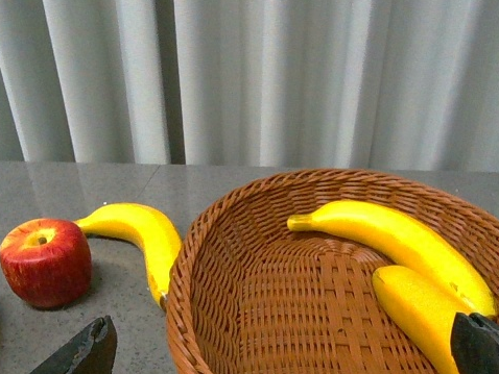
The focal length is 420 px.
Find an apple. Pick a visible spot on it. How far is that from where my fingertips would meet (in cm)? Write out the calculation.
Where the fingertips would meet: pixel (270, 325), depth ≈ 10.0 cm
Apple: pixel (45, 252), depth ≈ 32.5 cm
Forward = object depth − fingertip depth = 32.5 − 10.0 = 22.5 cm
Right of the fingertips ≈ -15.9 cm
Down from the fingertips ≈ -0.6 cm
Total distance = √(forward² + right² + down²) = √(22.5² + (-15.9)² + (-0.6)²) = 27.6 cm
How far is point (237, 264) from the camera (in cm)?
36.4
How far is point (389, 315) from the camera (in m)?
0.314
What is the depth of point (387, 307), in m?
0.315
